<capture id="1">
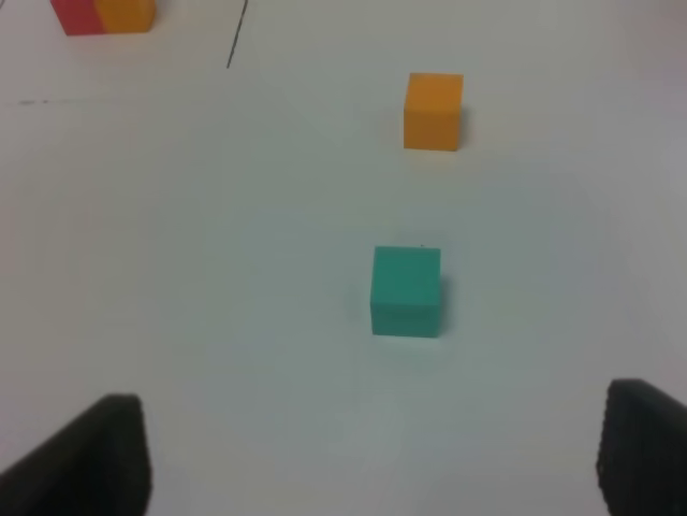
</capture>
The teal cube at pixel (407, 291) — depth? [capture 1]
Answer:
about 38.7cm
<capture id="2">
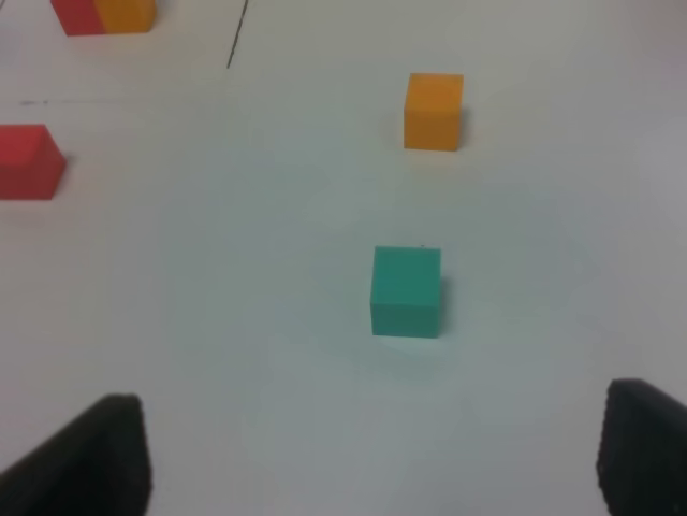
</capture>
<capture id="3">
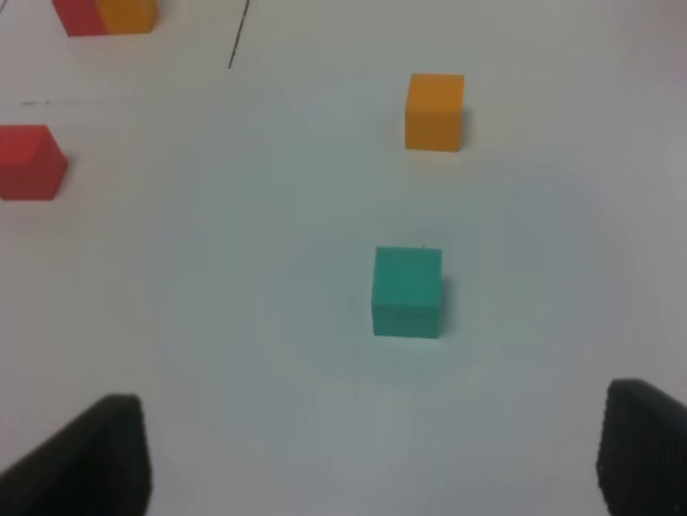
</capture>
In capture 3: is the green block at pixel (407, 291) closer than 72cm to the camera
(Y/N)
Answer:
Y
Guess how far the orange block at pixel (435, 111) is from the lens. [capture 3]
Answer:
about 47.5cm
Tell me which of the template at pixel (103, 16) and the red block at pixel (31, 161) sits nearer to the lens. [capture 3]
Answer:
the red block
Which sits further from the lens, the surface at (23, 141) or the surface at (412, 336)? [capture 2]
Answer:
the surface at (23, 141)
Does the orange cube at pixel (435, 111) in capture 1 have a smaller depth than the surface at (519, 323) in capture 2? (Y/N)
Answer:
N
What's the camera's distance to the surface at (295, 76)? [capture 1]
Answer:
about 57.2cm
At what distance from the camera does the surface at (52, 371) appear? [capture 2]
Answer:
about 41.2cm
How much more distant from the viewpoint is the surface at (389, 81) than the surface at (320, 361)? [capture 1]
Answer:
about 15.5cm
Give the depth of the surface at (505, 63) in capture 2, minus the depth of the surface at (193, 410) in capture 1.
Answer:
17.4cm
